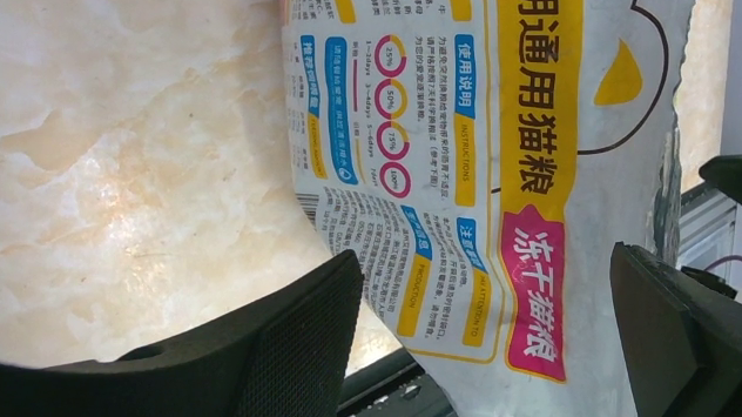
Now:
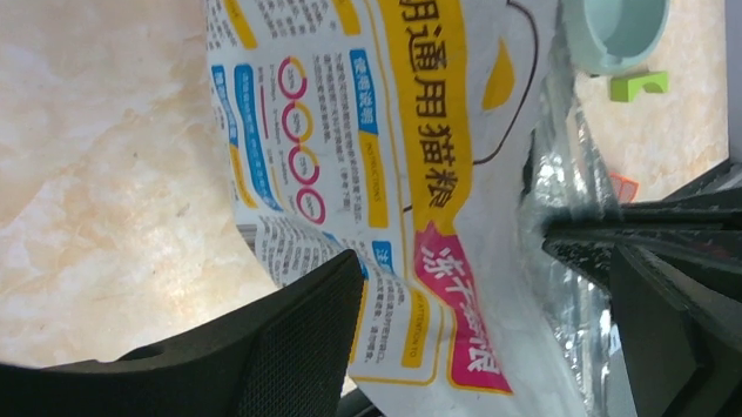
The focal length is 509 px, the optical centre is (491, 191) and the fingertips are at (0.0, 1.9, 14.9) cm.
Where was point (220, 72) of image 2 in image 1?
[309, 42]
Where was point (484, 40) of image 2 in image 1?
[602, 40]
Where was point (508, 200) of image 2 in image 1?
[640, 192]
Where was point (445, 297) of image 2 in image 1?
[518, 282]
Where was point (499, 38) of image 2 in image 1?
[620, 39]
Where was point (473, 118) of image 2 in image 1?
[583, 111]
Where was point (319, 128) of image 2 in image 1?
[414, 106]
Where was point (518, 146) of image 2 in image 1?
[652, 143]
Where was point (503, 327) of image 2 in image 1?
[597, 312]
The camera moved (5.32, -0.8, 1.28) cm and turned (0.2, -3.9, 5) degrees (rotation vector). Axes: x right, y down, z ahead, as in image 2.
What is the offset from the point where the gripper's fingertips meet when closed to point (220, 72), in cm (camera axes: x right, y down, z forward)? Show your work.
In image 1: (309, 42)
Lens distortion: small
With the camera's turn undone = (309, 42) rotated by (-0.2, 3.9, -5) degrees = (336, 62)
Parallax in x = 336 - 220 = 116 px
Pixels from centre = 336 - 491 = -155 px
Depth = (focal length * move right - pixels from centre * move ahead) / parallax = (509 * 5.32 - (-155) * 1.28) / 116 = (2707.88 - (-198.4)) / 116 = 2906.28 / 116 = 25.1 cm
Right of the camera = (x - centre x) * depth / focal length = (220 - 491) * 25.1 / 509 = -13.4 cm
Down from the camera = (y - centre y) * depth / focal length = (72 - 191) * 25.1 / 509 = -5.9 cm
From the fingertips = (right, down, depth) - fingertips = (-13.4, -5.9, 25.1) - (0.0, 1.9, 14.9) = (-13.4, -7.8, 10.2) cm
Would the fingertips close on that exact spot? no
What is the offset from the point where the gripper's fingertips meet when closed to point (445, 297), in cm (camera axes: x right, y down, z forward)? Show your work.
In image 1: (518, 282)
Lens distortion: small
With the camera's turn undone = (518, 282) rotated by (-0.2, 3.9, -5) degrees = (561, 280)
Parallax in x = 561 - 445 = 116 px
Pixels from centre = 561 - 491 = 70 px
Depth = (focal length * move right - pixels from centre * move ahead) / parallax = (509 * 5.32 - 70 * 1.28) / 116 = (2707.88 - 89.6) / 116 = 2618.28 / 116 = 22.6 cm
Right of the camera = (x - centre x) * depth / focal length = (445 - 491) * 22.6 / 509 = -2.0 cm
Down from the camera = (y - centre y) * depth / focal length = (297 - 191) * 22.6 / 509 = 4.7 cm
From the fingertips = (right, down, depth) - fingertips = (-2.0, 4.7, 22.6) - (0.0, 1.9, 14.9) = (-2.0, 2.8, 7.7) cm
Would the fingertips close on that exact spot? no
